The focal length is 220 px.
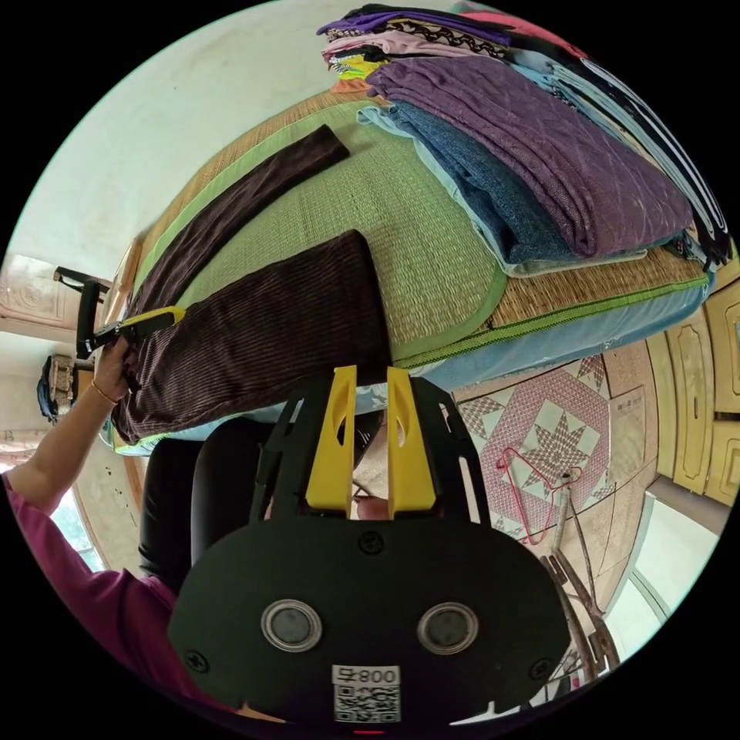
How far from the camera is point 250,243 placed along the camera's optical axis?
45.6cm

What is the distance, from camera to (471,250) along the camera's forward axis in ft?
0.991

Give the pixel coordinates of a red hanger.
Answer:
[539,492]

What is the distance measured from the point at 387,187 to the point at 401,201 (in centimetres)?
6.0

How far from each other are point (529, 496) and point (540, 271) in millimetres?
1316

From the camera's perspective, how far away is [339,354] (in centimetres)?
35.0

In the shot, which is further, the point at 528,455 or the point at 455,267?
the point at 528,455

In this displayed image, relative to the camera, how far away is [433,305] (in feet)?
1.033

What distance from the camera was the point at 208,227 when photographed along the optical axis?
0.518 meters

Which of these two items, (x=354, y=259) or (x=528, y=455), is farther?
(x=528, y=455)

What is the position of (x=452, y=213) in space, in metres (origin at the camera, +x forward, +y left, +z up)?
(0.315, -0.140, 0.291)

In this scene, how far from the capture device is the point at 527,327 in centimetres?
27.7

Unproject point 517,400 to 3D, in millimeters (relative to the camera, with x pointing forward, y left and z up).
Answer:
(1038, -780, -130)

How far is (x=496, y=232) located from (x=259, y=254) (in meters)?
0.496

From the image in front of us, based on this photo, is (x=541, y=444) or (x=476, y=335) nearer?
(x=476, y=335)

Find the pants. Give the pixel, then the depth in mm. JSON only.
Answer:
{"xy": [270, 331], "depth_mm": 394}

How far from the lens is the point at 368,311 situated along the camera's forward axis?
1.108 feet

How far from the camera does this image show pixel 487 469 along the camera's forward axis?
41.46 inches

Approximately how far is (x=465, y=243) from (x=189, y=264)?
0.835m
